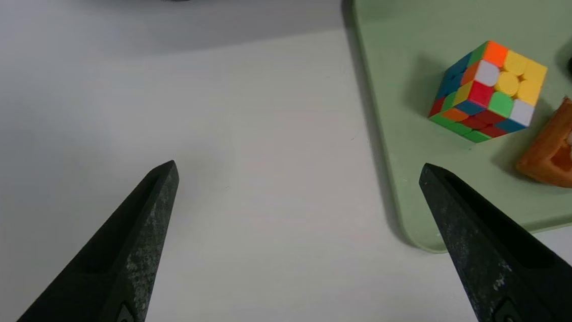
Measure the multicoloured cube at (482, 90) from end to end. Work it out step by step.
Real span ~ 8.0 cm
Edges: (445, 74), (532, 113)
Apparent span = sqrt((532 - 445)**2 + (113 - 74)**2) = 95 px
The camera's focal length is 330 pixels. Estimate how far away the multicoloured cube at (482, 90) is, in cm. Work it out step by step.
Distance = focal length * real span / apparent span = 330 * 8.0 / 95 = 27.8 cm
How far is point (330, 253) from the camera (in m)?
0.29
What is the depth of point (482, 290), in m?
0.09
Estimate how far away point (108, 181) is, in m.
0.28
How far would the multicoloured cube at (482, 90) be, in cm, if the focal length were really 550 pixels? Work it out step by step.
Distance = focal length * real span / apparent span = 550 * 8.0 / 95 = 46.3 cm
